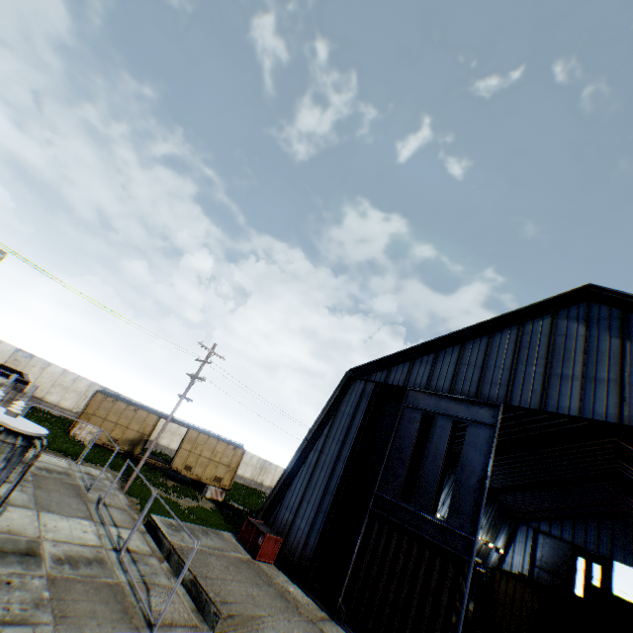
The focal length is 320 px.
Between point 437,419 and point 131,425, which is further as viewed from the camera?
point 131,425

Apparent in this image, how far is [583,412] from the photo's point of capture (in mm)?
12312

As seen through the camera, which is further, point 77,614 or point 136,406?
point 136,406

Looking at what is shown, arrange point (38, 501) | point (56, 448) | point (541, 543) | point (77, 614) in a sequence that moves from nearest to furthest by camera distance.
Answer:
point (77, 614) < point (38, 501) < point (56, 448) < point (541, 543)

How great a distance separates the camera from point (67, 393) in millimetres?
27828

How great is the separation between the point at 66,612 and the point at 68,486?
888 centimetres

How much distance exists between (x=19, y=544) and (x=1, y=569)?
1414mm

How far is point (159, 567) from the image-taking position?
11648 mm

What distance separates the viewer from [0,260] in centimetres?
1340

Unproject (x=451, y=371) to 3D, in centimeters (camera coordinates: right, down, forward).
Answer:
(707, 288, 1658)

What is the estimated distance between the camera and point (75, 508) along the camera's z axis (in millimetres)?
12883

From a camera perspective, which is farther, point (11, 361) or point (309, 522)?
point (11, 361)

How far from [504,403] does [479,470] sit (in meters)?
3.20

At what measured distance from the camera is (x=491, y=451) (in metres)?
13.3

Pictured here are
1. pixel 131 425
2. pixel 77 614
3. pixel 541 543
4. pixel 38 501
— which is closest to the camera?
pixel 77 614

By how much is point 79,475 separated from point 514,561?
56235mm

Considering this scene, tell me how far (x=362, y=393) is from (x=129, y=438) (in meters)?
18.9

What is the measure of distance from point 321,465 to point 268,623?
25.9 ft

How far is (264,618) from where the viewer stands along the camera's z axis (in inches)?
422

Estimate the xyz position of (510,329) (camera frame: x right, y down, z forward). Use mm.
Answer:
(9791, 673, 15945)

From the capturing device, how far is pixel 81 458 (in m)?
19.5

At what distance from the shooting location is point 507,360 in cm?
1516

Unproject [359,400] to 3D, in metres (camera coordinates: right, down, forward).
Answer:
(2.59, 5.03, 19.06)
